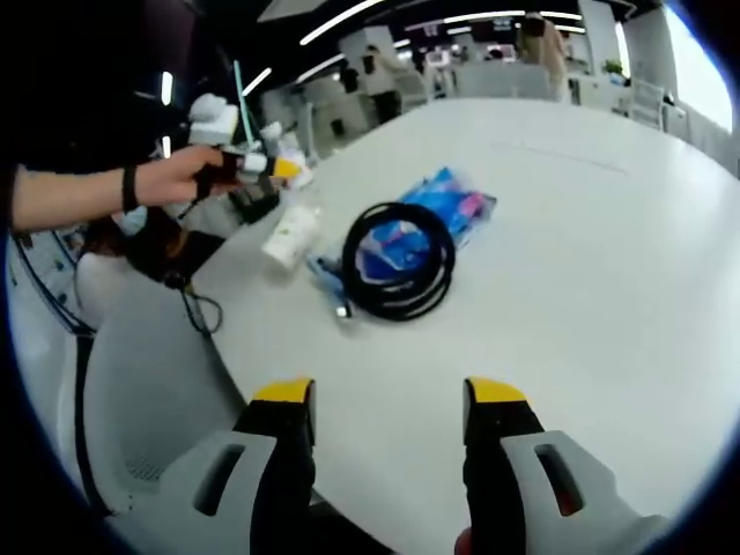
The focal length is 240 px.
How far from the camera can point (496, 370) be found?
15.4 cm

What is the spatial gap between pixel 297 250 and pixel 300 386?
21.8 centimetres

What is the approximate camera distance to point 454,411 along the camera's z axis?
5.71 inches

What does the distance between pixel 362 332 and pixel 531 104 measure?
36.24 inches

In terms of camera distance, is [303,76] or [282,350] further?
[303,76]

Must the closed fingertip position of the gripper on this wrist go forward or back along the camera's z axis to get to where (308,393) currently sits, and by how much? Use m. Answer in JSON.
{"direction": "back", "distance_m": 0.041}

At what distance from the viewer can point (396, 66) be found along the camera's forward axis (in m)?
2.192

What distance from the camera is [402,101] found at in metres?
2.517

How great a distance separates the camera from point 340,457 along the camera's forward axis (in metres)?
0.142

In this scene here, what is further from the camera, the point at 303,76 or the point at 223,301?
the point at 303,76

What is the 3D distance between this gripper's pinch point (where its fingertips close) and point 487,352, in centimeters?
7.9

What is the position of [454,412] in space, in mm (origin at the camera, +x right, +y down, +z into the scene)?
(51, 98, 144)

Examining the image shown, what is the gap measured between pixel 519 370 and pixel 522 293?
0.234 ft

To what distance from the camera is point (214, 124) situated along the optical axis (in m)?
0.221

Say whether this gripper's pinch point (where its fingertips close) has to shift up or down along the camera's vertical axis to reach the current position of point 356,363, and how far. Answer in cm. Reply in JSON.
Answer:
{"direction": "down", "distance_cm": 2.3}

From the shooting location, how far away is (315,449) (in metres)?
0.151

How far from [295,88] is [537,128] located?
4.504 meters

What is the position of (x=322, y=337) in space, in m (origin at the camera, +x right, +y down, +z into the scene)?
(-0.057, 0.064, 0.227)

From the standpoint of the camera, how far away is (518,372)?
146mm

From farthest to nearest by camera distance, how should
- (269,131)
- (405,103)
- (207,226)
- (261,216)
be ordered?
(405,103)
(207,226)
(261,216)
(269,131)

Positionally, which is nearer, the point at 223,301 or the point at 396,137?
the point at 223,301

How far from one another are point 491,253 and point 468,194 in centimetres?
7.5

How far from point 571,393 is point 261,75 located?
195.93 inches

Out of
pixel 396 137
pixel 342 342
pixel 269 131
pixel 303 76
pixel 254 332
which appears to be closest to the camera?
pixel 342 342

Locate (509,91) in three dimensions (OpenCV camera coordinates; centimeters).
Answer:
(130.2, -182.4, 173.9)

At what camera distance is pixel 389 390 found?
0.563 feet

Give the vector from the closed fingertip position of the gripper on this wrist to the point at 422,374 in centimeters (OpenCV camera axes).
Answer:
(2.0, 2.3, 4.5)
